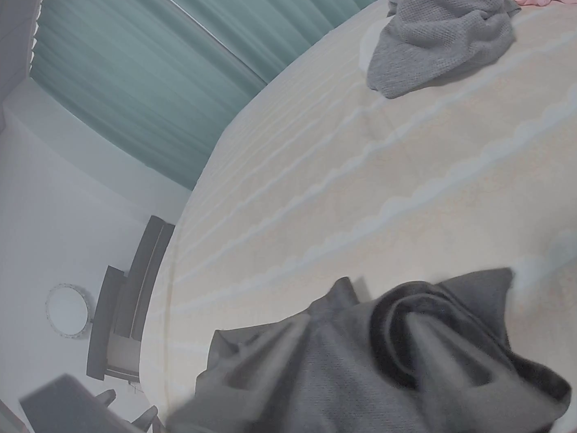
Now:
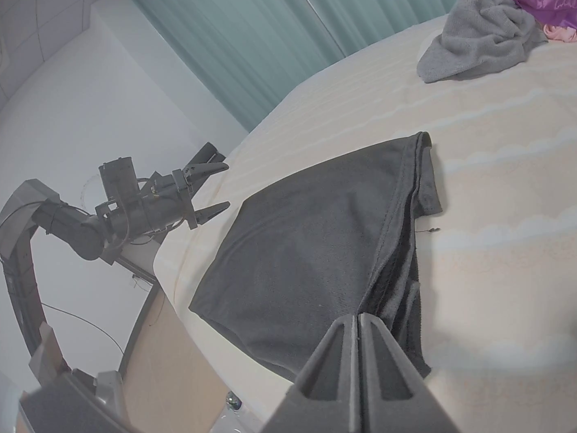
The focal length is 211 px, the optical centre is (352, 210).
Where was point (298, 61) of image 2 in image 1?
[219, 103]
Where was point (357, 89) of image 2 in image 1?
[292, 125]
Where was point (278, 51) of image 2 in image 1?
[195, 99]
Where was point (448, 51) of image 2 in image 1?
[413, 46]
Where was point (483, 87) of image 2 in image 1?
[489, 91]
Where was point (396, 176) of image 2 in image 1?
hidden
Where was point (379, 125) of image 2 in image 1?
[349, 187]
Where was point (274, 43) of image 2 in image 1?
[190, 91]
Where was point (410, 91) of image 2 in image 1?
[371, 115]
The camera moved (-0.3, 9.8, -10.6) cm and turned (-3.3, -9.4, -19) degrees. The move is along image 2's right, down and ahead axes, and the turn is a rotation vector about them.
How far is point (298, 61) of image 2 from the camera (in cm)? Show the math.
Same point in image 1: (219, 103)
Lens distortion: too large to triangulate
Estimated depth ≈ 151.7 cm
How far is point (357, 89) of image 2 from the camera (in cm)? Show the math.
Same point in image 1: (292, 125)
Lens distortion: too large to triangulate
Estimated depth ≈ 48.1 cm
